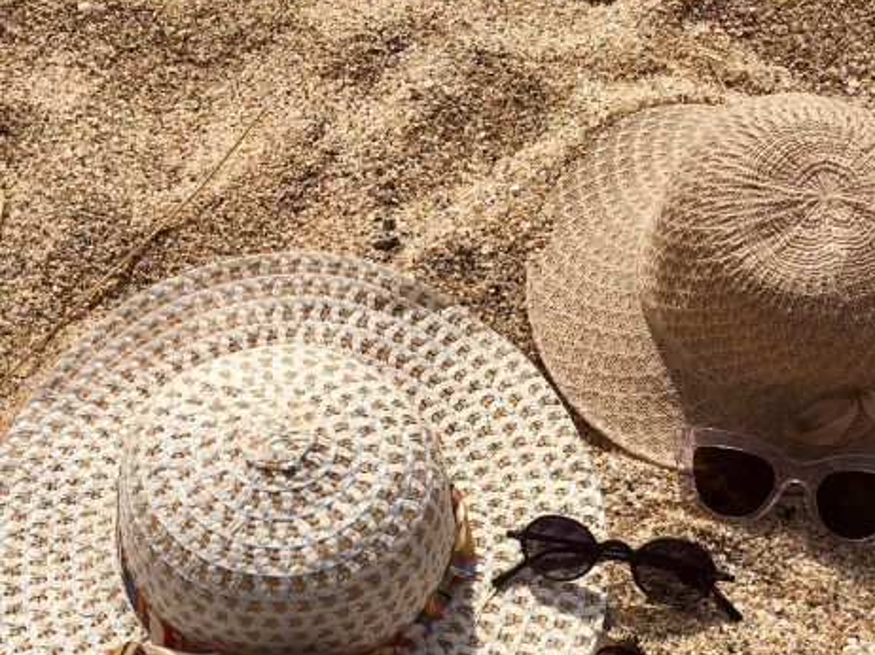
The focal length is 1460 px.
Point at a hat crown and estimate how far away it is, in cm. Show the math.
Position in the image: (285, 506)
Endpoints: (125, 460), (447, 555)
Span in the image = √((447 - 125)² + (555 - 460)²) = 336 px
True span ≈ 17.6 cm
Distance = focal length · true span / span in the image = 1460 · 17.6 / 336 = 76.5 cm
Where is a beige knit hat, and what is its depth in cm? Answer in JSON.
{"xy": [756, 281], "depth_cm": 85.8}
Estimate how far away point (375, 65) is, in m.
1.122
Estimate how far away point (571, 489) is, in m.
0.892
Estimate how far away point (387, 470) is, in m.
0.771
